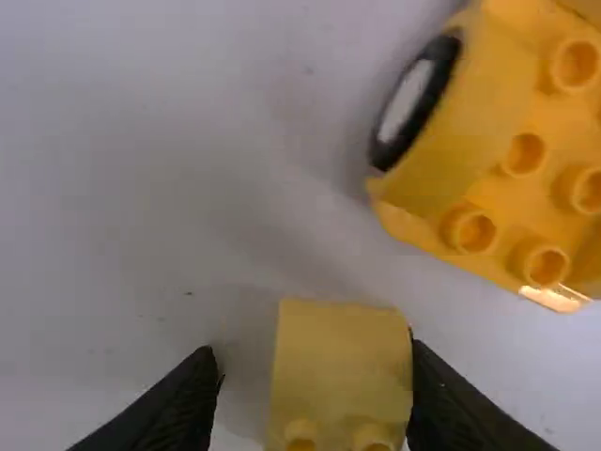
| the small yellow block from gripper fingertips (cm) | 2 |
